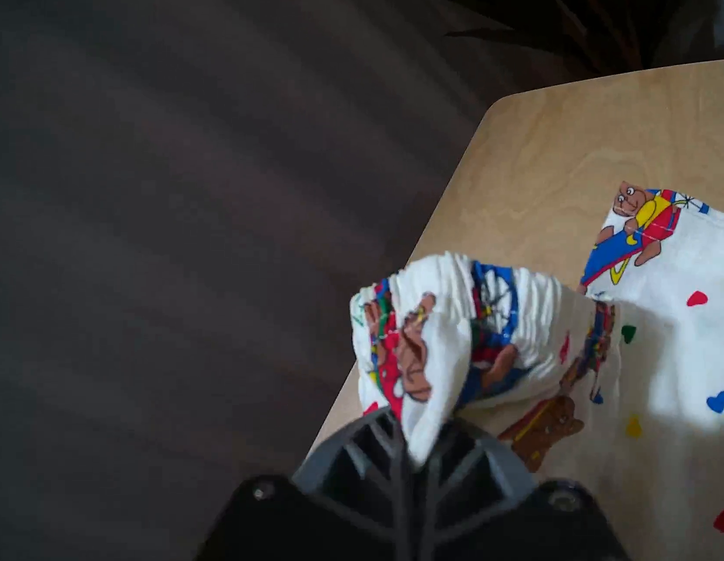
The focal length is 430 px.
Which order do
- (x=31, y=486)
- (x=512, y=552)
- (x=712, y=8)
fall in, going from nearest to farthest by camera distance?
(x=512, y=552) < (x=31, y=486) < (x=712, y=8)

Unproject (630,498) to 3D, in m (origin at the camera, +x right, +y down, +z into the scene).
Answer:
(0.110, 0.091, 0.152)

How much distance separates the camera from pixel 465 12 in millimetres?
930

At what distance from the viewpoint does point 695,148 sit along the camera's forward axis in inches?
7.90

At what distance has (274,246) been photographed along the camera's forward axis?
0.828 meters

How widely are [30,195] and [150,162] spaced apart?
19.2 cm

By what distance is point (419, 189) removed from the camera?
960mm

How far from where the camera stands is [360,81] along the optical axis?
84.4 centimetres

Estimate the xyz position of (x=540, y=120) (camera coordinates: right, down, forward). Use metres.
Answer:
(0.137, -0.126, 0.313)

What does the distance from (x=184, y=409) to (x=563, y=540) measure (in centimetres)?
84.9

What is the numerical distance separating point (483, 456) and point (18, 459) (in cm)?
89.1

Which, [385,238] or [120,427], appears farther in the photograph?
[385,238]

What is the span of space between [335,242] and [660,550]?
792 mm

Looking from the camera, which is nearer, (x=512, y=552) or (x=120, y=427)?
(x=512, y=552)

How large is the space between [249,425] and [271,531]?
870 millimetres

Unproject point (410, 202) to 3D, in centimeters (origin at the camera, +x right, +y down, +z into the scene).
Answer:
(10.5, -17.8, 95.2)

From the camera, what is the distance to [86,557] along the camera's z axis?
2.439 ft

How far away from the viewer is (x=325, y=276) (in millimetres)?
888

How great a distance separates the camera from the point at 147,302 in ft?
2.416

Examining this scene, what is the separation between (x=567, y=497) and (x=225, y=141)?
787 mm

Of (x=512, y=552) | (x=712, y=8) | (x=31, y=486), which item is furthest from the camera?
(x=712, y=8)

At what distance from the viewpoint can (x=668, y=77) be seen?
23.4 cm

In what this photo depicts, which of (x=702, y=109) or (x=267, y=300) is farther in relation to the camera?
(x=267, y=300)
